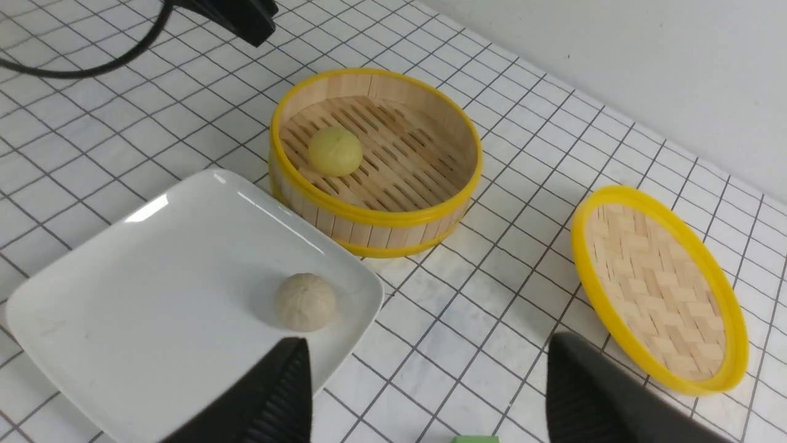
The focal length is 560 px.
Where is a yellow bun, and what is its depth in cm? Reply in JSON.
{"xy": [334, 143], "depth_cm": 56.2}
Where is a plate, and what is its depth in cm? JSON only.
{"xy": [143, 322], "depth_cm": 46.5}
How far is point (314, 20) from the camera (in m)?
0.793
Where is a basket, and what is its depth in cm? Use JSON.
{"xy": [389, 208], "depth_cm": 56.7}
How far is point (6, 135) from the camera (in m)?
0.564
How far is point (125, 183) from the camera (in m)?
0.555
